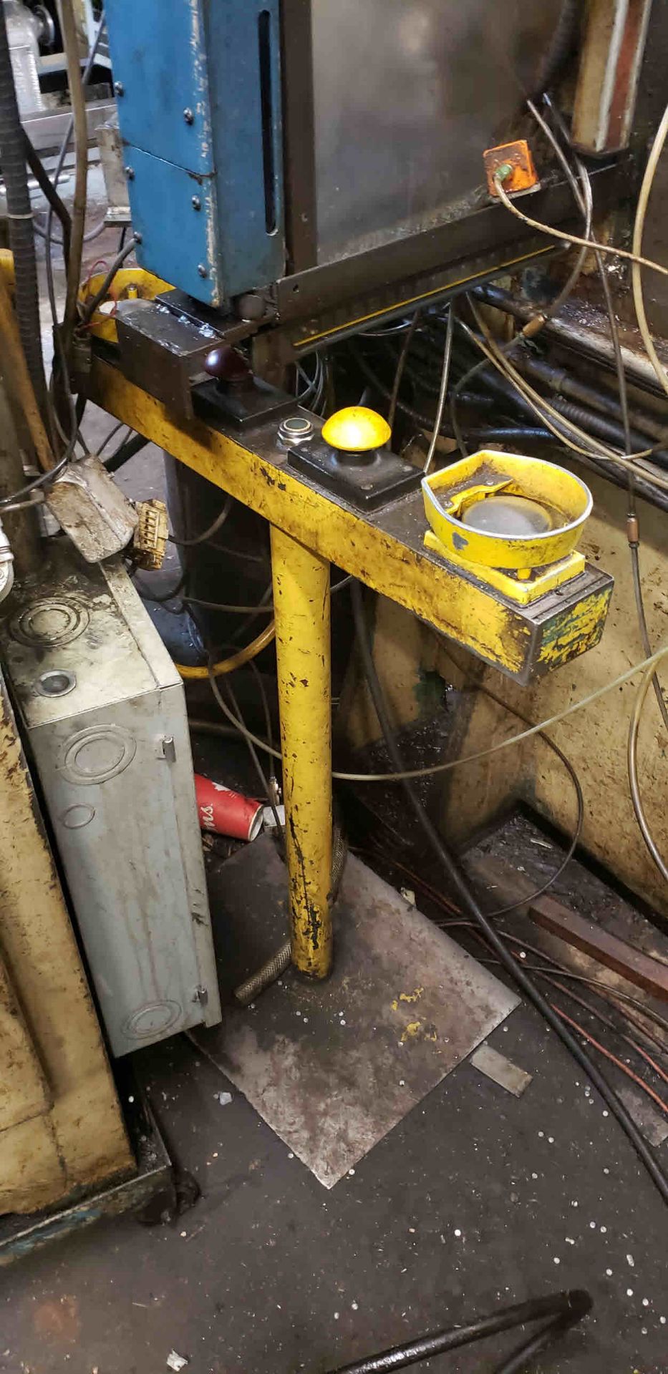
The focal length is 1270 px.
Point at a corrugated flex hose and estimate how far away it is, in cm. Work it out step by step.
Location: (283, 952)
Edges: (245, 1006), (345, 840)
Size in pixels = √((345 - 245)² + (1006 - 840)²) = 194 px
Physical size ≈ 30.0 cm
Distance = focal length · physical size / size in pixels = 1270 · 30.0 / 194 = 196.4 cm
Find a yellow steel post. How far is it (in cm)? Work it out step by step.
Location: (304, 743)
Edges: (296, 542), (312, 975)
Size in pixels = √((312 - 296)² + (975 - 542)²) = 433 px
Physical size ≈ 56.0 cm
Distance = focal length · physical size / size in pixels = 1270 · 56.0 / 433 = 164.2 cm
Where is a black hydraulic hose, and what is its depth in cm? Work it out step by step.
Location: (444, 428)
Edges: (348, 346), (551, 437)
Size in pixels = √((551 - 348)² + (437 - 346)²) = 222 px
Physical size ≈ 31.1 cm
Distance = focal length · physical size / size in pixels = 1270 · 31.1 / 222 = 177.9 cm
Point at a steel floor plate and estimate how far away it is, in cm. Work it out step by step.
Location: (348, 1017)
Edges: (342, 1176), (348, 858)
Size in pixels = √((348 - 342)² + (1176 - 858)²) = 318 px
Physical size ≈ 48.8 cm
Distance = focal length · physical size / size in pixels = 1270 · 48.8 / 318 = 194.9 cm
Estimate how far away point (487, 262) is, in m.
1.563
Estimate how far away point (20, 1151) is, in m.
1.571
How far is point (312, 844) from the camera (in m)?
1.747
